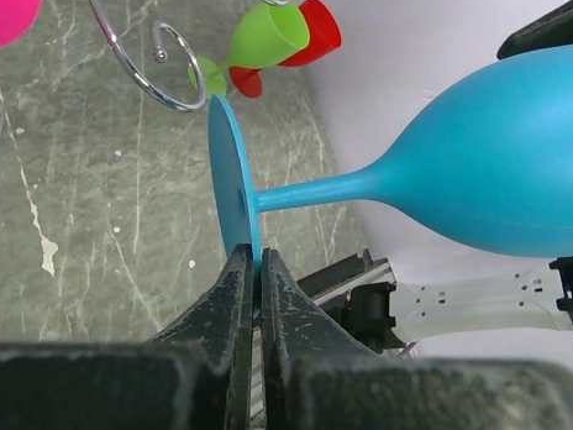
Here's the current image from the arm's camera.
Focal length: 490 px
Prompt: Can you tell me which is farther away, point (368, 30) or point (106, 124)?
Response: Point (368, 30)

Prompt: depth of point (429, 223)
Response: Approx. 7.2 inches

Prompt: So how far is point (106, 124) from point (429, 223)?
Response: Approx. 18.5 inches

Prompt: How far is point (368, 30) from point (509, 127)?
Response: Approx. 32.1 inches

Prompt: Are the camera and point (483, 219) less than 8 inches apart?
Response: Yep

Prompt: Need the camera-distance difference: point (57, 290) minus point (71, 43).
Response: Approx. -3.6 inches

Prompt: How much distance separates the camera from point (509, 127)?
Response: Approx. 6.2 inches

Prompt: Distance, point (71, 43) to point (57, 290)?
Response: Approx. 11.5 inches

